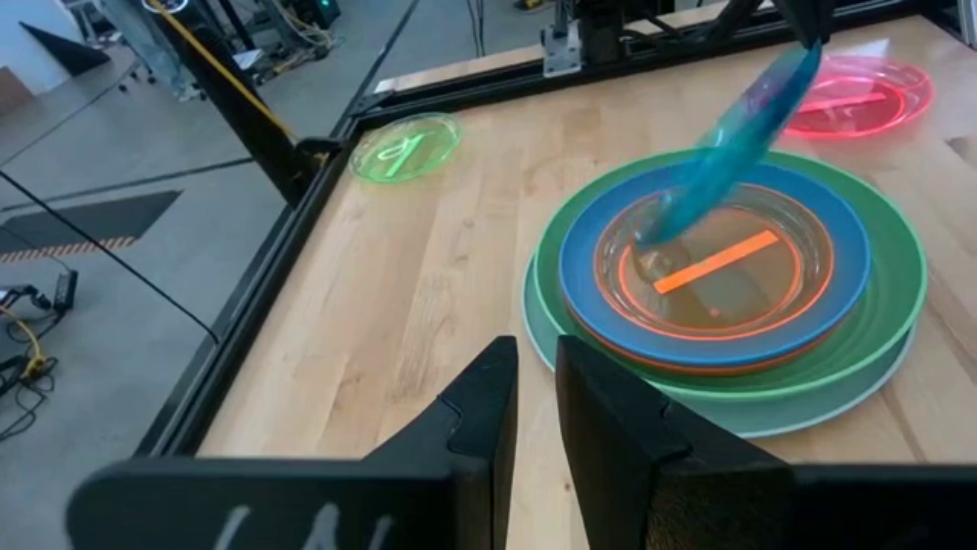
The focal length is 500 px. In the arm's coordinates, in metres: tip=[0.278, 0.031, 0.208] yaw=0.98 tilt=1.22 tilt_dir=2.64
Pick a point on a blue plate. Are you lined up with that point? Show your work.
Blue plate: pixel (582, 263)
Going straight down, the gripper lands: below the picture
Gap right in the picture ≈ 0.017 m
Gap up in the picture ≈ 0.223 m
Picture right, in the arm's axes = (cos(yaw), sin(yaw)) = (cos(0.98), sin(0.98)) = (0.557, 0.830)
Picture up, in the arm's axes = (-sin(yaw), cos(yaw)) = (-0.830, 0.557)
Move = gap right × picture right + gap up × picture up = 0.017 × (0.557, 0.830) + 0.223 × (-0.830, 0.557) = (-0.176, 0.138) m
Goal = tip + move = (0.278, 0.031) + (-0.176, 0.138) = (0.102, 0.169) m
Distance to move = √((-0.176)² + 0.138²) = 0.224 m
Lined up (within 0.02 m)? 0.224 ≥ 0.02, so no
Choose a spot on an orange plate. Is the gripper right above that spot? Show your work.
Orange plate: pixel (706, 275)
Going straight down, the gripper lands: below the picture
Gap right in the picture ≈ 0.103 m
Gap up in the picture ≈ 0.202 m
Picture right, in the arm's axes = (cos(yaw), sin(yaw)) = (cos(0.98), sin(0.98)) = (0.557, 0.830)
Picture up, in the arm's axes = (-sin(yaw), cos(yaw)) = (-0.830, 0.557)
Move = gap right × picture right + gap up × picture up = 0.103 × (0.557, 0.830) + 0.202 × (-0.830, 0.557) = (-0.110, 0.198) m
Goal = tip + move = (0.278, 0.031) + (-0.110, 0.198) = (0.168, 0.229) m
Distance to move = √((-0.110)² + 0.198²) = 0.227 m
Lined up (within 0.02 m)? 0.227 ≥ 0.02, so no
